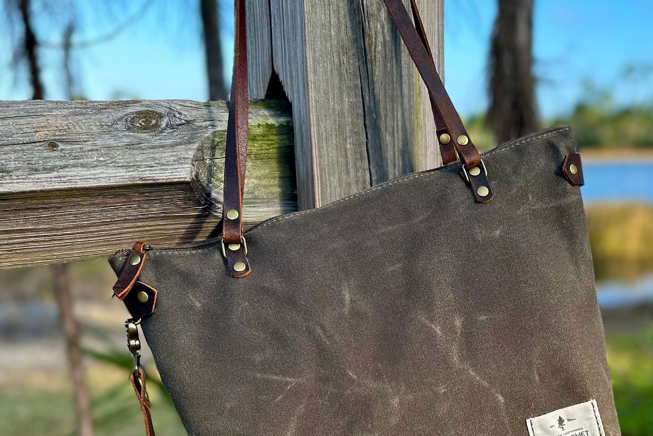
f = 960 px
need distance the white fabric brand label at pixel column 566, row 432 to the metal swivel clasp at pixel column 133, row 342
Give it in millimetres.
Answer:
345 mm
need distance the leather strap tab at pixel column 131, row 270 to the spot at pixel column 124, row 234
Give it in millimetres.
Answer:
60 mm
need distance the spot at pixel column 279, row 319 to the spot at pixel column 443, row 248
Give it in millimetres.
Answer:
138 mm
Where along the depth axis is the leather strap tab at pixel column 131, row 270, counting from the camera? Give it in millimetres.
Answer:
701 mm
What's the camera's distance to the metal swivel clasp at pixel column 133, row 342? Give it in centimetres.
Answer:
71.2 cm
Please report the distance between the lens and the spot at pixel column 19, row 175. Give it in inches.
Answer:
27.3 in
